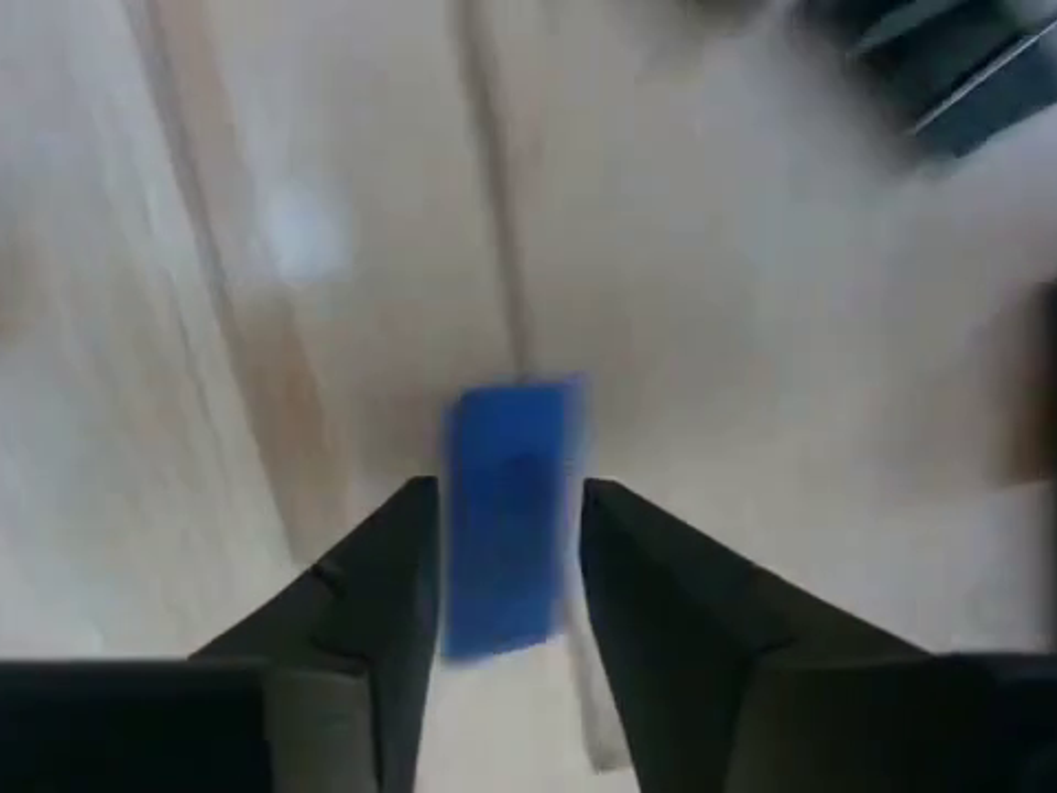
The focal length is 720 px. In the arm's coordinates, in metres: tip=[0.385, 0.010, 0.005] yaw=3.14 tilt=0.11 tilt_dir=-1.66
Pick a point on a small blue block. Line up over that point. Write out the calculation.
Small blue block: pixel (511, 512)
Spot straight below the gripper: (521, 499)
Gap right in the picture ~ -0.002 m
Gap up in the picture ~ -0.002 m
Picture right, in the arm's axes = (cos(yaw), sin(yaw)) = (cos(3.14), sin(3.14)) = (-1.000, 0.002)
Picture up, in the arm's axes = (-sin(yaw), cos(yaw)) = (-0.002, -1.000)
Move = gap right * picture right + gap up * picture up = -0.002 * (-1.000, 0.002) + (-0.002) * (-0.002, -1.000) = (0.002, 0.002) m
Goal = tip + move = (0.385, 0.010) + (0.002, 0.002) = (0.387, 0.012) m
Distance to move = sqrt(0.002**2 + 0.002**2) = 0.003 m
Already lined up (within 0.02 m)? 0.003 < 0.02, so yes
